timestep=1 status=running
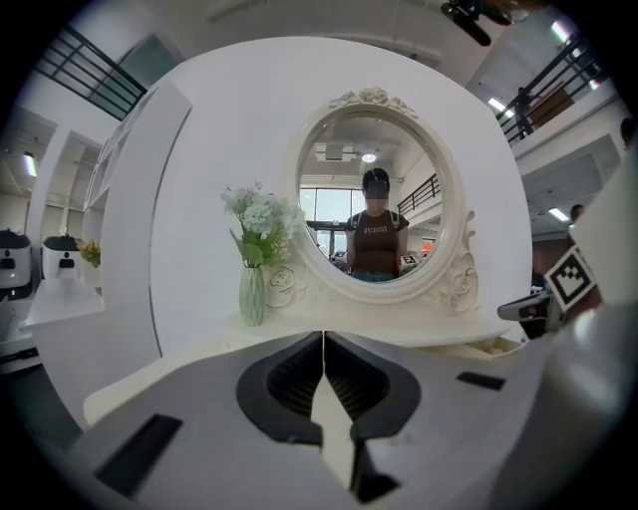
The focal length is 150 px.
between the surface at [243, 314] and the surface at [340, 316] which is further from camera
the surface at [340, 316]
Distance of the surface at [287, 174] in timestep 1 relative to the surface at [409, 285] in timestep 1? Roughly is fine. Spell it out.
four hundred twenty-six millimetres
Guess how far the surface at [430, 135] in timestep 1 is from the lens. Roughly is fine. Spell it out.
three hundred thirty-seven millimetres
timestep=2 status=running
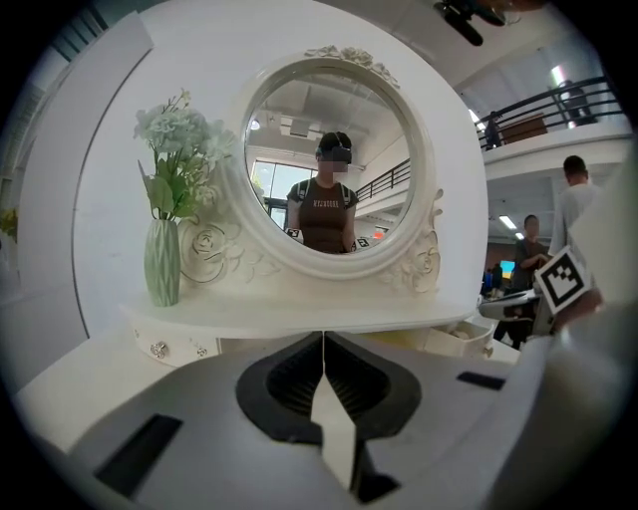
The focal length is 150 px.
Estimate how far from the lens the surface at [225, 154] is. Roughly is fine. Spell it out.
one hundred forty-two millimetres
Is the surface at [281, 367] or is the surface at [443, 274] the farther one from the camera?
the surface at [443, 274]
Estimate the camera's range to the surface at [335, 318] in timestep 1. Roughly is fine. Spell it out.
three hundred sixty-seven millimetres
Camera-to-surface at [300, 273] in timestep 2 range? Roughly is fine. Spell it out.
two hundred ninety-two millimetres
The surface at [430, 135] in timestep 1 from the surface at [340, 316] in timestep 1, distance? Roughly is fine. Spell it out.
six hundred seventeen millimetres
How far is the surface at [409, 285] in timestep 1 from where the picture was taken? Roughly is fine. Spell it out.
three hundred forty millimetres
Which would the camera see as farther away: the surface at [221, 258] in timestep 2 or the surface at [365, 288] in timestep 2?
the surface at [365, 288] in timestep 2
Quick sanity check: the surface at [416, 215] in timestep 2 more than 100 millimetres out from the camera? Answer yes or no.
yes
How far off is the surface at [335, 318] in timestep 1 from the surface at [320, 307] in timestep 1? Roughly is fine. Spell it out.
forty-eight millimetres
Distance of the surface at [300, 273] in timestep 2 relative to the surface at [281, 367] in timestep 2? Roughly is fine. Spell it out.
two hundred thirty-one millimetres
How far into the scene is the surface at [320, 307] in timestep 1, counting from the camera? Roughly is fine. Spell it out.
three hundred seventy-three millimetres
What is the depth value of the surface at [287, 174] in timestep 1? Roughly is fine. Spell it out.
three hundred sixty-eight millimetres
